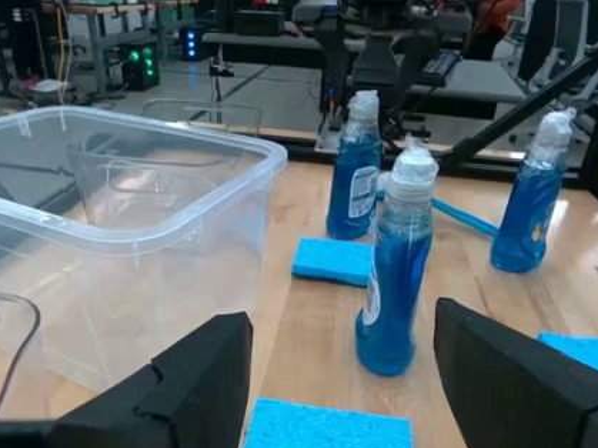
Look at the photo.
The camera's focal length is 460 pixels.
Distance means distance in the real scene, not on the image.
Operator: Give an estimate of the distance between the point at 193,129 and the point at 299,248.
Robot: 6.5 in.
Operator: Checking: how far is the point at 299,248 from my camera right now?
Robot: 19.1 in.
Operator: Report the depth value at the point at 239,381.
Robot: 3.5 in.
